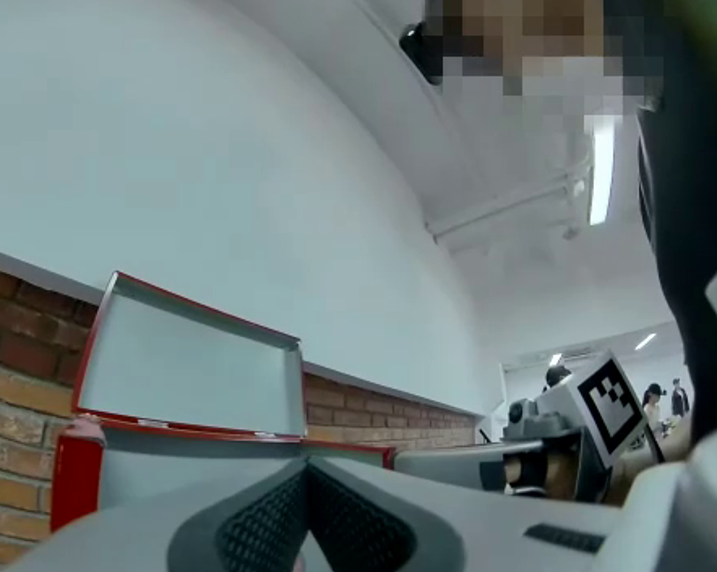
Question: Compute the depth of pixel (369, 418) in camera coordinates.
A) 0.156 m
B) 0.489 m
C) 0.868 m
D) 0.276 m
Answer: C) 0.868 m

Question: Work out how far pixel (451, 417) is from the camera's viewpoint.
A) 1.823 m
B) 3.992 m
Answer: A) 1.823 m

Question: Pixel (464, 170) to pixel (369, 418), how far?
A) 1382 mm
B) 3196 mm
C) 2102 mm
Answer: C) 2102 mm

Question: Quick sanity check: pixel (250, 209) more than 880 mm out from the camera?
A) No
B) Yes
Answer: A) No

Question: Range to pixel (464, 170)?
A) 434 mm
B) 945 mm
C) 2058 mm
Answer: C) 2058 mm

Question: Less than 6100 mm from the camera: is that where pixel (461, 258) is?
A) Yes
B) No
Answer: A) Yes

